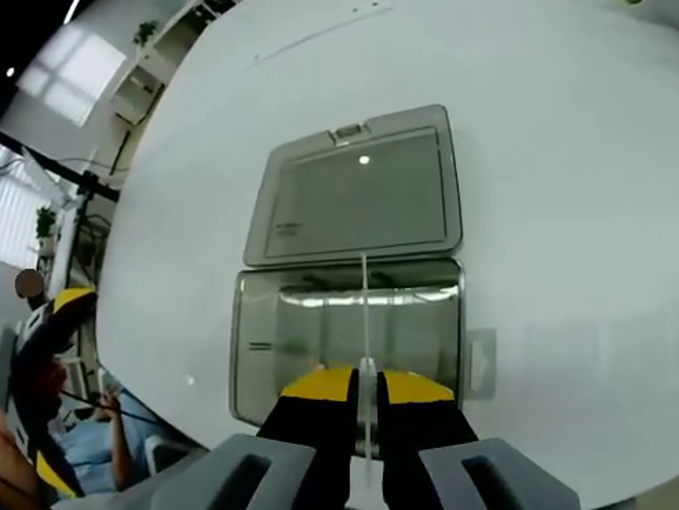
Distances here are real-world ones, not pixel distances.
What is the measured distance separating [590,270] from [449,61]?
0.234 m

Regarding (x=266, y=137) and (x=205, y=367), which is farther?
(x=266, y=137)

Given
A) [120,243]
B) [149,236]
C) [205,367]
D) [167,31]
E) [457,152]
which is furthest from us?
[167,31]

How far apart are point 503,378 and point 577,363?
0.052 m

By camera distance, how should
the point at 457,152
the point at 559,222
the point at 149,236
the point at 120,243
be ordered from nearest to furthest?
1. the point at 559,222
2. the point at 457,152
3. the point at 149,236
4. the point at 120,243

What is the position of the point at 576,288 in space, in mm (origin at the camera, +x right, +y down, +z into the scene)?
(150, 24, 140)

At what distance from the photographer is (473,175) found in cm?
19.4

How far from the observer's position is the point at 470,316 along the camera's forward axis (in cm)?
17.3

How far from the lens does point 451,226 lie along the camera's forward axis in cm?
15.9

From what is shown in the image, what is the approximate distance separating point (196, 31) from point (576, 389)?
15.150 feet

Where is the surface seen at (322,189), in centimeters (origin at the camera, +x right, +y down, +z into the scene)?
(-1.4, -5.2, 22.7)

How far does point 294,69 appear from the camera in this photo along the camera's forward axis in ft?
1.144

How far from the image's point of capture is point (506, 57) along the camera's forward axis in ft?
0.655

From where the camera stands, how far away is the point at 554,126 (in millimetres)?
167

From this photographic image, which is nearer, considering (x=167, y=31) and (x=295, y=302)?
(x=295, y=302)

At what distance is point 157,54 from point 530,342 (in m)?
4.109

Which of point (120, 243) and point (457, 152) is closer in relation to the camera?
point (457, 152)

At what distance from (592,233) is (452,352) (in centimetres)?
12.7

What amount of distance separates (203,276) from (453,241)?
27.9 cm

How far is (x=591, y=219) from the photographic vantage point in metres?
0.142

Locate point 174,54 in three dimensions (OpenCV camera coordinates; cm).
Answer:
(-217.8, -245.3, 258.3)

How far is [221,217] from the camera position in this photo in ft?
1.071

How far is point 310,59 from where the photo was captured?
33.8 centimetres
